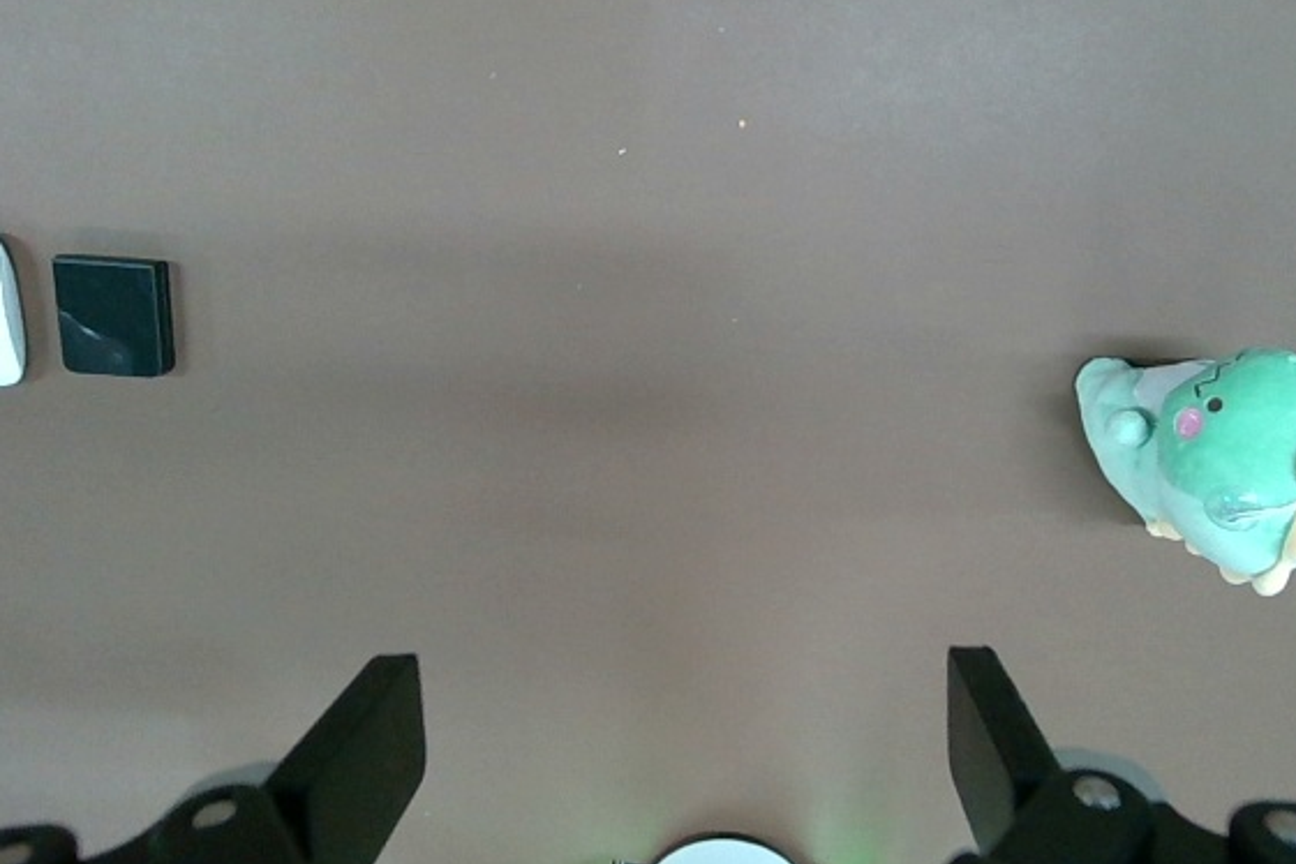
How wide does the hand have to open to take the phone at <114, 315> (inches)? Close to 3.0 in.
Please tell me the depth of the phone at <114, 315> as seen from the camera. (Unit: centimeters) It's roughly 62.2 cm from the lens.
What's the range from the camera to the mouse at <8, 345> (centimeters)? Approximately 63.2 cm.
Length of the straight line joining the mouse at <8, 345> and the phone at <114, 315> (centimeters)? 8.6 cm or so.
